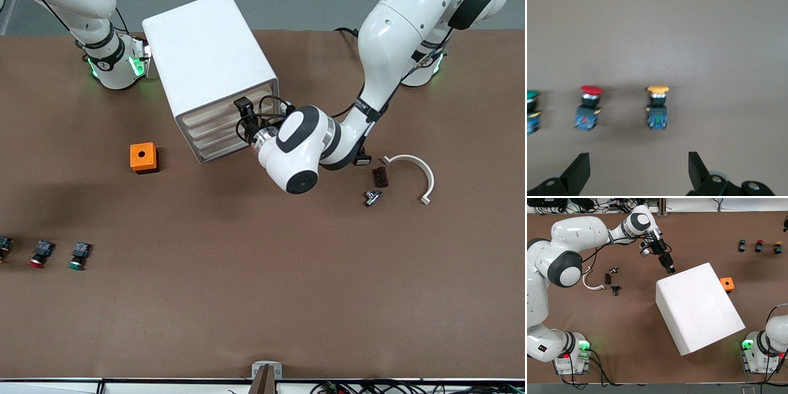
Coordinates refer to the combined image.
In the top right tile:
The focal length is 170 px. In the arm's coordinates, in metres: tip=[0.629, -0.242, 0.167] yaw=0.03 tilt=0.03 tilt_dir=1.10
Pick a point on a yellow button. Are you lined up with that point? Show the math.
Yellow button: at (657, 106)
Where the gripper would land: (642, 116)
Error right in the image ≈ 0.031 m
Error up in the image ≈ 0.022 m
Image right, in the arm's axes = (cos(yaw), sin(yaw)) = (cos(0.03), sin(0.03)) = (1.000, 0.030)
Image up, in the arm's axes = (-sin(yaw), cos(yaw)) = (-0.030, 1.000)
Move = error right · image right + error up · image up = 0.031 · (1.000, 0.030) + 0.022 · (-0.030, 1.000) = (0.030, 0.023) m
New position = tip + move = (0.629, -0.242) + (0.030, 0.023) = (0.659, -0.219) m
Distance to move = √(0.030² + 0.023²) = 0.038 m
Lined up (within 0.02 m)? 0.038 ≥ 0.02, so no
